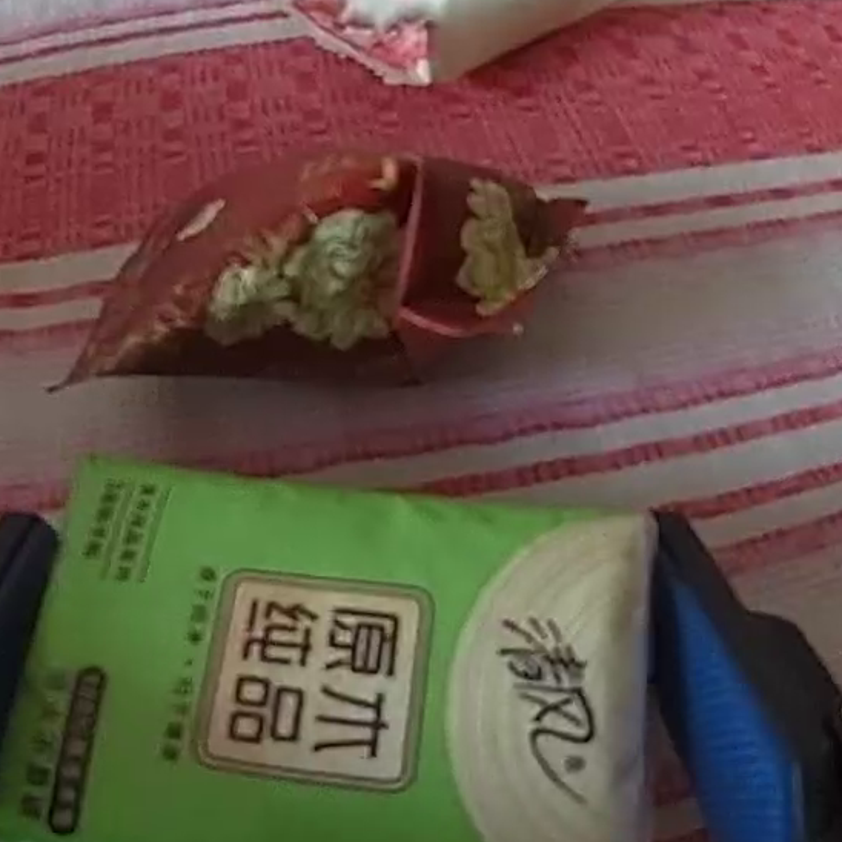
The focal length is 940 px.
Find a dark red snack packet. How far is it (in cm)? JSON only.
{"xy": [351, 263], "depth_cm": 11.7}
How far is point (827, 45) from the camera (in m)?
0.188
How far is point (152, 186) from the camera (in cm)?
16.8
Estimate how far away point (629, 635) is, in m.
0.091
